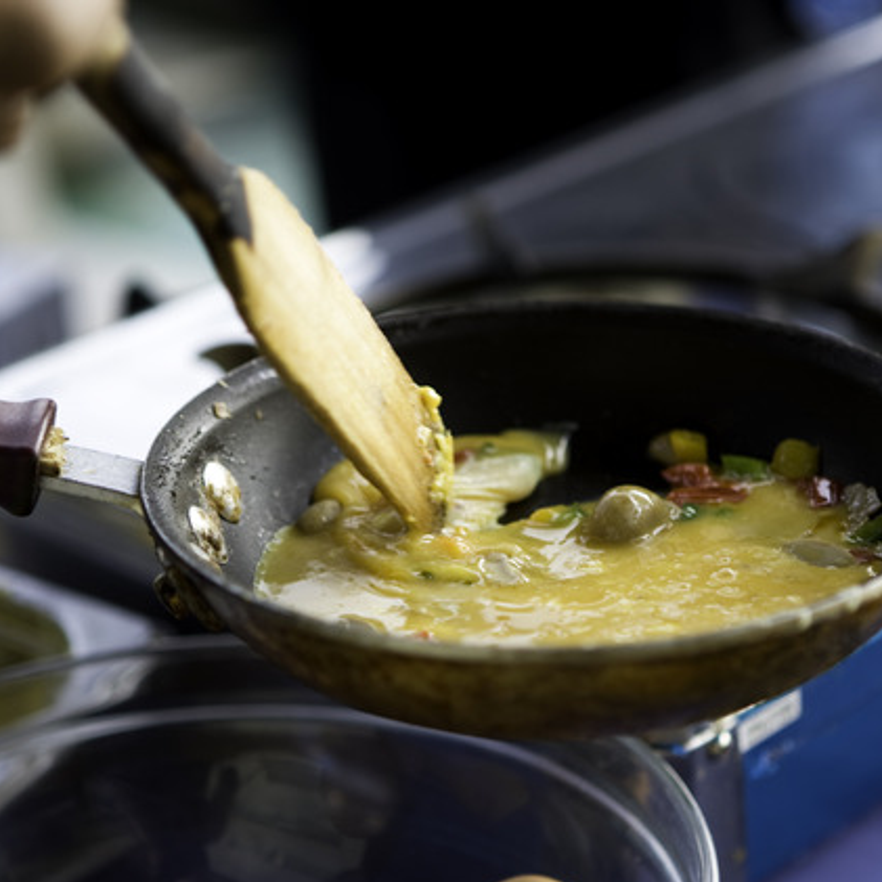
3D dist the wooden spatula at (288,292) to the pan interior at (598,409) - 5.5 inches
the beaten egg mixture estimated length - 6.3 inches
